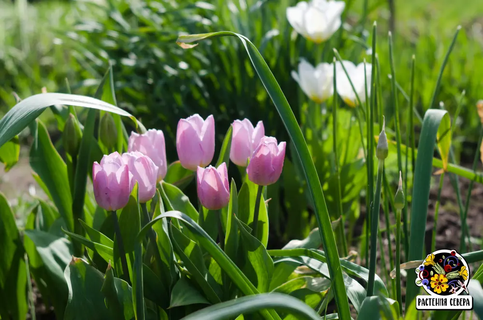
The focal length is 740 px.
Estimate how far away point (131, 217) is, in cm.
76.2
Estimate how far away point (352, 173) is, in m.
1.10
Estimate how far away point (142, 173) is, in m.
0.73
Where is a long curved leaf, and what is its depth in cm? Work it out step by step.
Pixel: (421, 191)
Opposite edges: (407, 304), (432, 109)
Apparent size = sqrt((432 - 407)**2 + (304 - 109)**2) = 197 px
True size ~ 18.5 cm
Distance from the camera = focal length * true size / apparent size = 740 * 18.5 / 197 = 69.5 cm
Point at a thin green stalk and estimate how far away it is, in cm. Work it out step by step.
Pixel: (396, 126)
Opposite edges: (389, 33), (408, 249)
Apparent size = sqrt((408 - 389)**2 + (249 - 33)**2) = 217 px
True size ~ 24.8 cm
Distance from the camera = focal length * true size / apparent size = 740 * 24.8 / 217 = 84.6 cm
